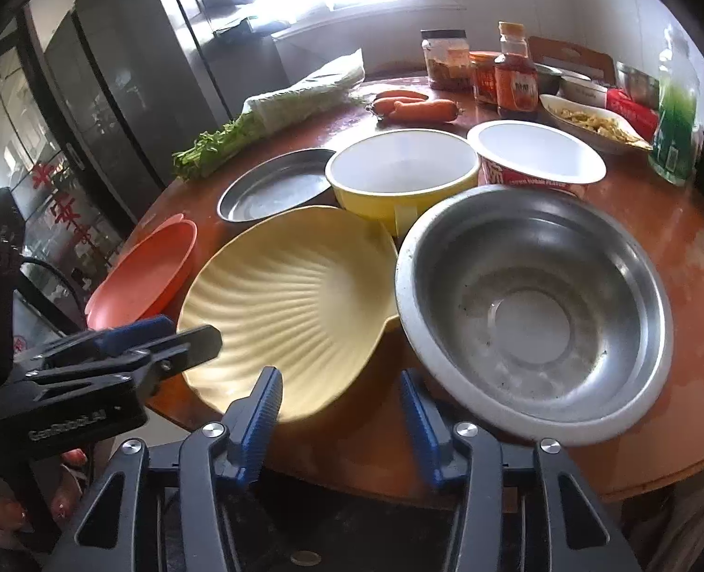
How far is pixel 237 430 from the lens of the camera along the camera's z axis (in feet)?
0.241

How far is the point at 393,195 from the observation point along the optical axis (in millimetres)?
160

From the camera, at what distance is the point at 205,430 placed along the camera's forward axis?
69mm

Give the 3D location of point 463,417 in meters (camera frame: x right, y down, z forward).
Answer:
(0.037, 0.043, 0.083)

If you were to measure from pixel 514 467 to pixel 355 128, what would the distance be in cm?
42.8

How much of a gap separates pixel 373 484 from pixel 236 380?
0.092 meters

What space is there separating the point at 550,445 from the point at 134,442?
123 millimetres

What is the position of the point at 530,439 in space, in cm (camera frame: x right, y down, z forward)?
(5.9, 4.9, 7.1)

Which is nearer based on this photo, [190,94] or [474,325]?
[474,325]

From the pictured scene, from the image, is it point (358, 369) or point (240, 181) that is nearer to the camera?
point (358, 369)

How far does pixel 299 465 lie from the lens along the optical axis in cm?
12.1

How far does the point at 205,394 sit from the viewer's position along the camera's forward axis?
126 mm

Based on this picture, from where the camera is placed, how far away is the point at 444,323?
137 millimetres

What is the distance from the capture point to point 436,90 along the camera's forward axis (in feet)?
1.578

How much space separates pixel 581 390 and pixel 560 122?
338 millimetres

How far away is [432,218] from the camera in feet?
0.473

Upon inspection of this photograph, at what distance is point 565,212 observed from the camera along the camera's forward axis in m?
0.135

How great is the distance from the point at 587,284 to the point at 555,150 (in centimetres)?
13.2

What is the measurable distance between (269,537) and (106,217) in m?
1.908

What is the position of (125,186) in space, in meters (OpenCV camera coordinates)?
(-1.197, -0.551, 1.125)

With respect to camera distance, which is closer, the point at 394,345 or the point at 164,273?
the point at 394,345

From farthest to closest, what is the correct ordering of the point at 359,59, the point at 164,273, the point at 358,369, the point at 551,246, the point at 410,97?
1. the point at 359,59
2. the point at 410,97
3. the point at 164,273
4. the point at 551,246
5. the point at 358,369

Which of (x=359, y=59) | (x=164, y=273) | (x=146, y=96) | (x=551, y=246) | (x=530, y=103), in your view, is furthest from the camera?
(x=146, y=96)
